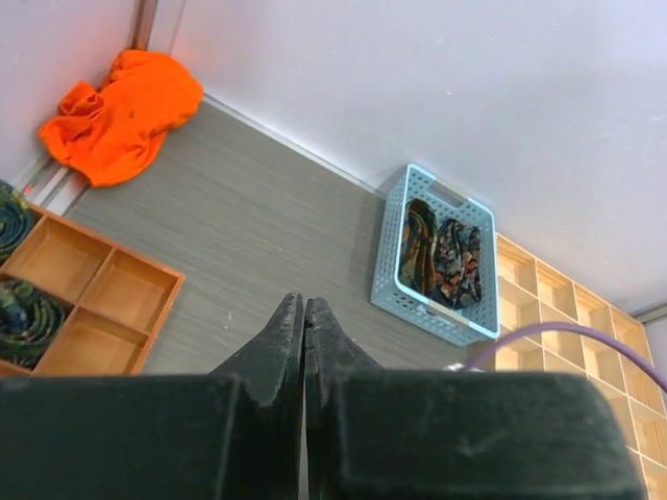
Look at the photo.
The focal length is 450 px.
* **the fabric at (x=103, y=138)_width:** 145 mm.
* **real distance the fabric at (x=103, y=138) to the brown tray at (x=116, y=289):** 230 mm.
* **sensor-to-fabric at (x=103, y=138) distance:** 637 mm.
